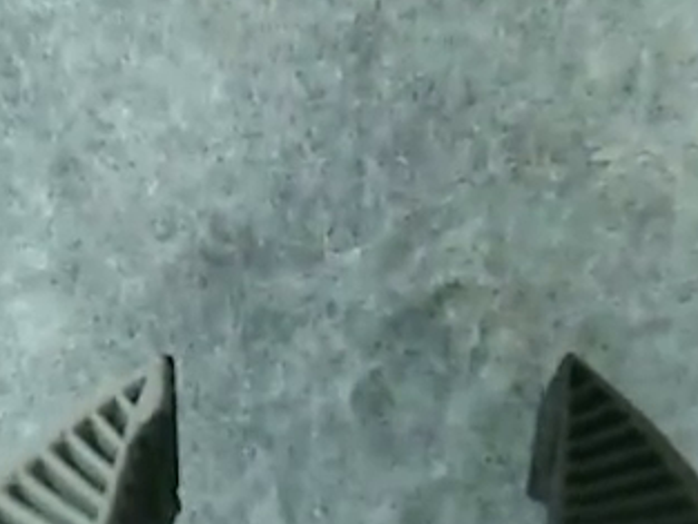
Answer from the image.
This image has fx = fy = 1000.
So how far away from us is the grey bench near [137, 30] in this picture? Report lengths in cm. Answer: 16.1
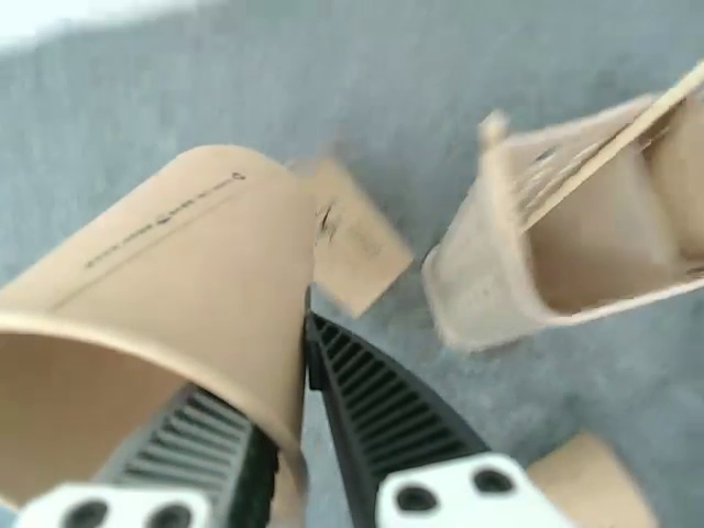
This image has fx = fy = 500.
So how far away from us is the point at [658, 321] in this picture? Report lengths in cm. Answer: 32.5
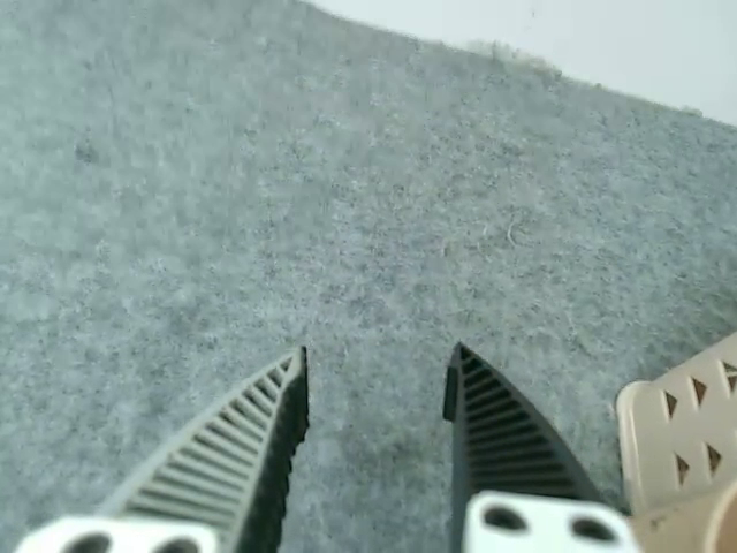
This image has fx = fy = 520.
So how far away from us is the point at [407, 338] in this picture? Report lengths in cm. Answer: 22.0
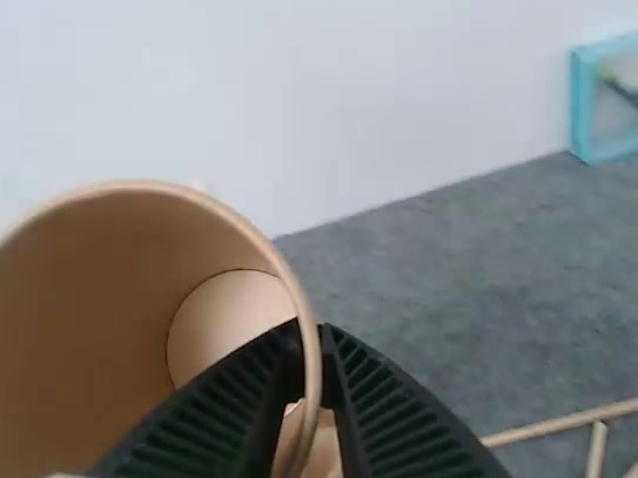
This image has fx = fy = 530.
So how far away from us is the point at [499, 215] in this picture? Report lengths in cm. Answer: 49.7
